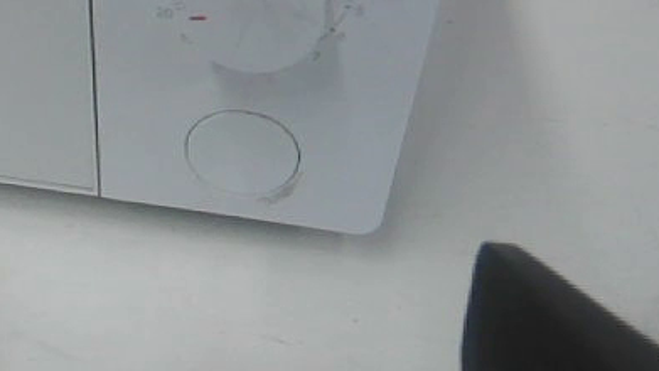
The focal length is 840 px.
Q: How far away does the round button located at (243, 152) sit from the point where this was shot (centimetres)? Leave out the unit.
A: 26.1
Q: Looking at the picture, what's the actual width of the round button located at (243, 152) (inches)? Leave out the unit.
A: 1.4
